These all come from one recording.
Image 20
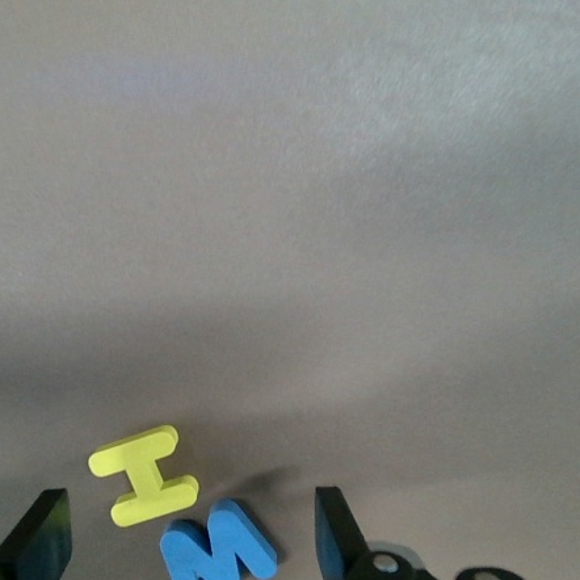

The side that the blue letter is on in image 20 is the left.
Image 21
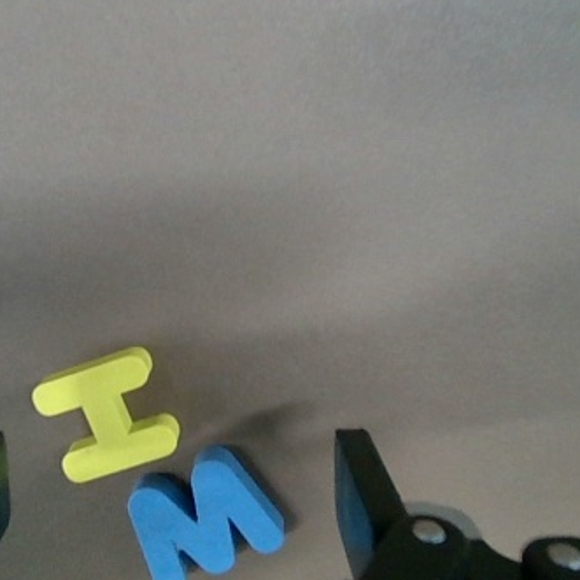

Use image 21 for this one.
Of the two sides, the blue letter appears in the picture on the left.
